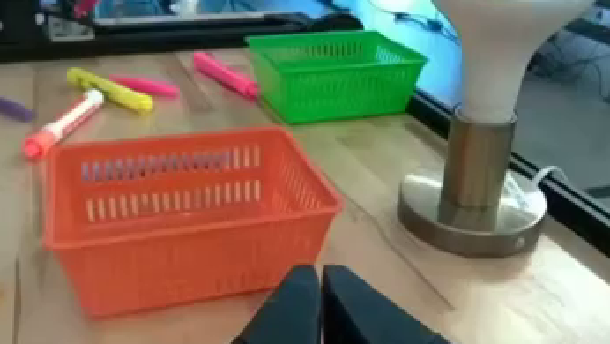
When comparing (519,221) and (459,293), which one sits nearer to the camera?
(459,293)

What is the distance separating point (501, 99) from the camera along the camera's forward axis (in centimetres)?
35.3

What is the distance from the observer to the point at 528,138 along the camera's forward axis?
2.683m

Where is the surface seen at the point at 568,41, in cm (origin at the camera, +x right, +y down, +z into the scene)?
(166.5, -82.4, 374.8)

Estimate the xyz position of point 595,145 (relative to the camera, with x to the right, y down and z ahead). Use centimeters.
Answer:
(131.1, -11.7, 266.6)

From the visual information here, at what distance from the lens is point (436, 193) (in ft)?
1.329

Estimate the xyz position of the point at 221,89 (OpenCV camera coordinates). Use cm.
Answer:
(-9.0, -8.8, 61.0)

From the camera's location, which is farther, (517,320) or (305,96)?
(305,96)

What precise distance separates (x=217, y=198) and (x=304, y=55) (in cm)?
27.3

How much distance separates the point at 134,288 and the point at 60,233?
0.051 meters

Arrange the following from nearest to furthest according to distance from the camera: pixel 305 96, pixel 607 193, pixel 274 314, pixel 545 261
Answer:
pixel 274 314
pixel 545 261
pixel 305 96
pixel 607 193

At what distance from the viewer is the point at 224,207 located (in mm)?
389

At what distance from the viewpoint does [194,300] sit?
0.313 meters

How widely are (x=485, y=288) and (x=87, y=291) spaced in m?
0.227

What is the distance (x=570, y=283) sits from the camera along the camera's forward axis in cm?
35.4

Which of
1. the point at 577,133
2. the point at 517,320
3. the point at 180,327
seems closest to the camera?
the point at 180,327

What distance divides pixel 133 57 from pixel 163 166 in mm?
368

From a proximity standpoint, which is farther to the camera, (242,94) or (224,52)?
(224,52)

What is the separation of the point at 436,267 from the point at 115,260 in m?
0.196

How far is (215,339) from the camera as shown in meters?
0.290

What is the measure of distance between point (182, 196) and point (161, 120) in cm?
17.0

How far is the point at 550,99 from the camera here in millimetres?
3150

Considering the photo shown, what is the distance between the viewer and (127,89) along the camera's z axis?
55.5 cm
